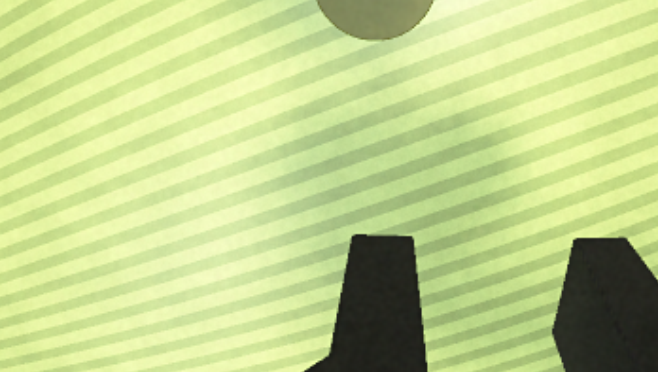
* **range delta the point at <305, 270> minus the point at <388, 27>:** 0.084 m.
* **the point at <154, 70> observed depth:** 0.254 m.
* **estimated depth of the point at <367, 116>:** 0.251 m.
* **the point at <445, 301> depth value:** 0.280 m.
* **the point at <388, 27> → the point at <154, 70> length:** 0.105 m.
